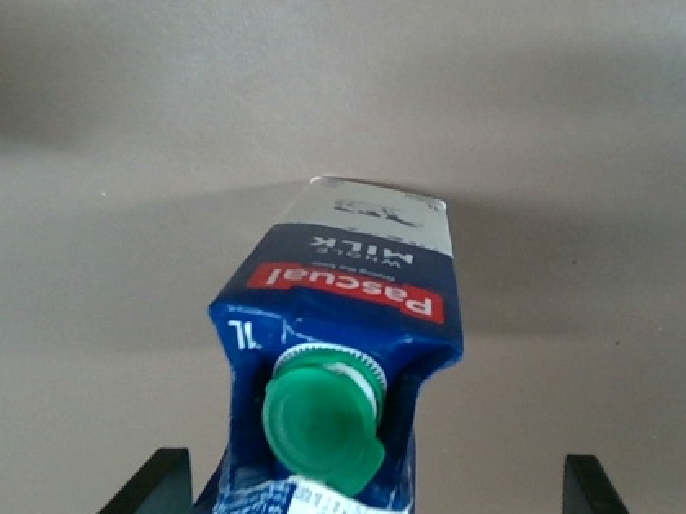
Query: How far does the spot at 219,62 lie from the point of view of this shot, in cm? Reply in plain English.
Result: The depth of the spot at 219,62 is 33.9 cm.
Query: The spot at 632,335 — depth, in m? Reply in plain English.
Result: The camera is separated from the spot at 632,335 by 0.357 m.
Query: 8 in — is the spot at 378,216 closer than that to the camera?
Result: no
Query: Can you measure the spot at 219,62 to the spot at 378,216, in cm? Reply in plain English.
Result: The segment joining the spot at 219,62 and the spot at 378,216 has a length of 13.4 cm.
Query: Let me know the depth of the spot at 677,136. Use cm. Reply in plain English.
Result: The estimated depth of the spot at 677,136 from the camera is 32.3 cm.
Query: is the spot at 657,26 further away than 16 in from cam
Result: no
